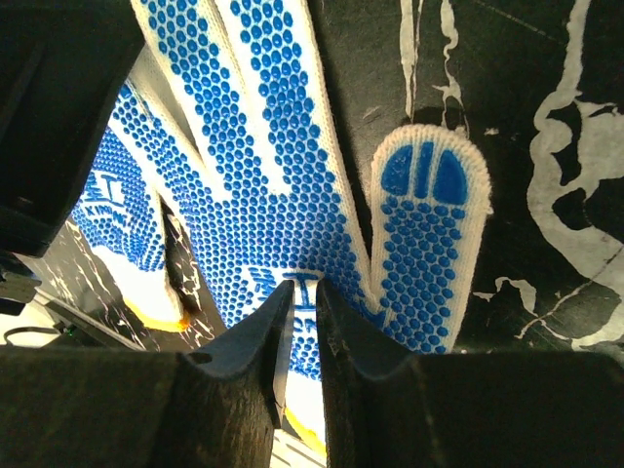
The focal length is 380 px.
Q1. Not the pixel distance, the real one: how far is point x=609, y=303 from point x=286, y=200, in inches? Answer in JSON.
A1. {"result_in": 3.8}

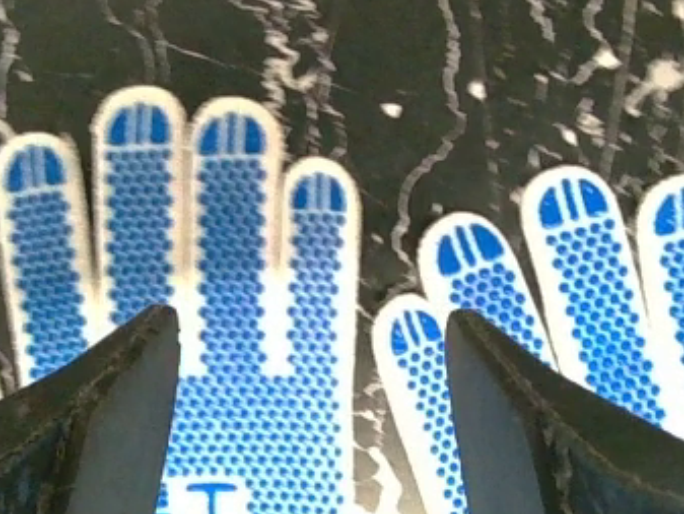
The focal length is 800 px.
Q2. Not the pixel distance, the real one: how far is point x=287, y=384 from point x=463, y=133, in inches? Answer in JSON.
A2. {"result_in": 3.7}

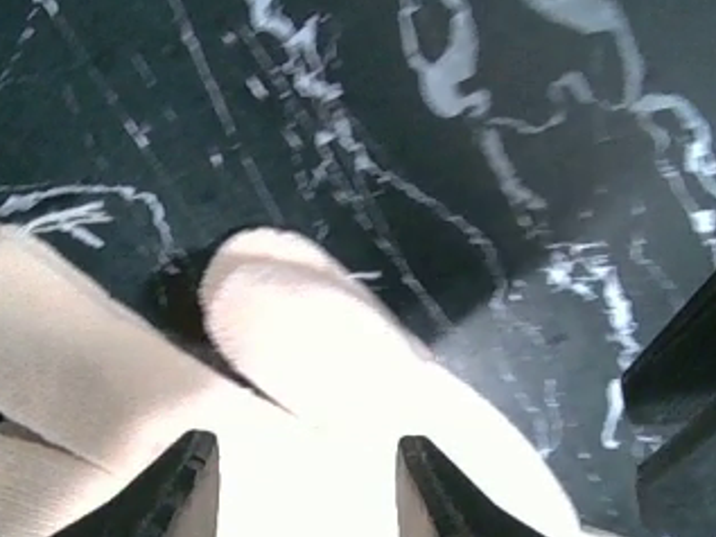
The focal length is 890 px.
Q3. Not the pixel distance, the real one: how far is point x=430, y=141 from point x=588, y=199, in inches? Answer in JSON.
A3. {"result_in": 2.0}

